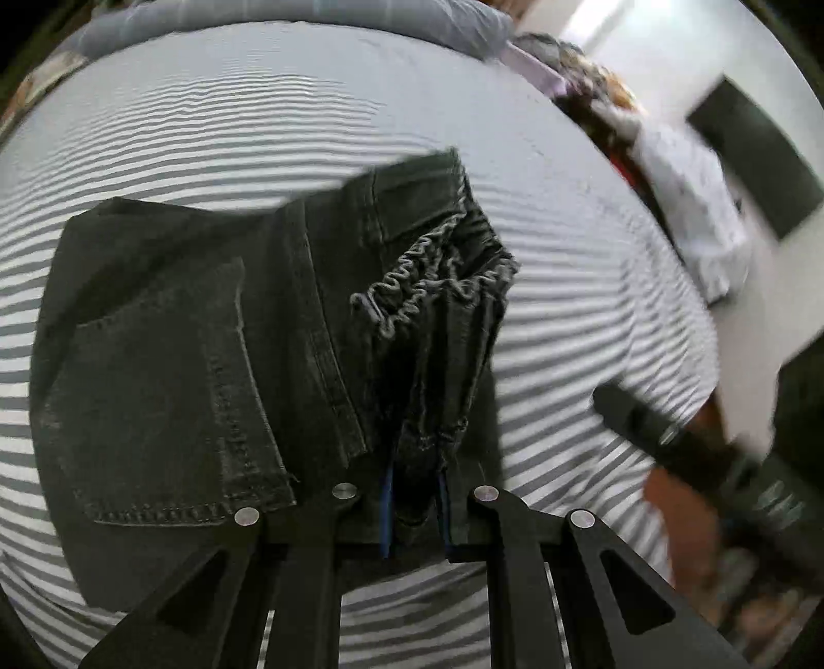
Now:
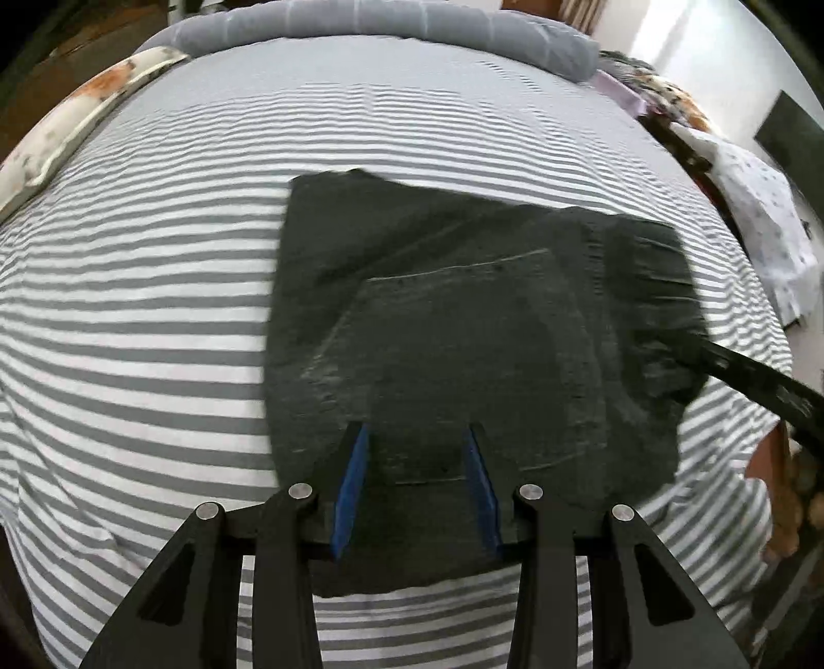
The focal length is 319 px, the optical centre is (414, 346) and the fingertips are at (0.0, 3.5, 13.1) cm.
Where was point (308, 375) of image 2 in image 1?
[43, 422]
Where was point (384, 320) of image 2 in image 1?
[89, 365]
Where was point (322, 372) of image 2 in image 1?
[50, 420]
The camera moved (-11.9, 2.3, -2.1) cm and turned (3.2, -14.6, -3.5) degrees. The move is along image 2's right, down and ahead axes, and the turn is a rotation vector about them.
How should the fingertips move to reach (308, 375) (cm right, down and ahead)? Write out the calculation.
Same point in image 1: (43, 422)
Lens distortion: too large to triangulate
Depth ≈ 14.5 cm
Right of the camera ≈ -5.0 cm
Down from the camera ≈ 1.4 cm
From the fingertips = (right, down, depth) - fingertips = (-5.0, 1.4, 14.5) - (0.0, 3.5, 13.1) = (-5.0, -2.1, 1.4) cm
Between the fingers? no
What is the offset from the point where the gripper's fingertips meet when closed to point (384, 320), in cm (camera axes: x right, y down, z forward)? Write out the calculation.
Same point in image 1: (89, 365)
Lens distortion: too large to triangulate
Depth ≈ 15.8 cm
Right of the camera = (x - centre x) · depth / focal length = (384 - 414) · 15.8 / 319 = -1.5 cm
Down from the camera = (y - centre y) · depth / focal length = (320 - 346) · 15.8 / 319 = -1.3 cm
From the fingertips = (right, down, depth) - fingertips = (-1.5, -1.3, 15.8) - (0.0, 3.5, 13.1) = (-1.5, -4.8, 2.7) cm
Between the fingers? no
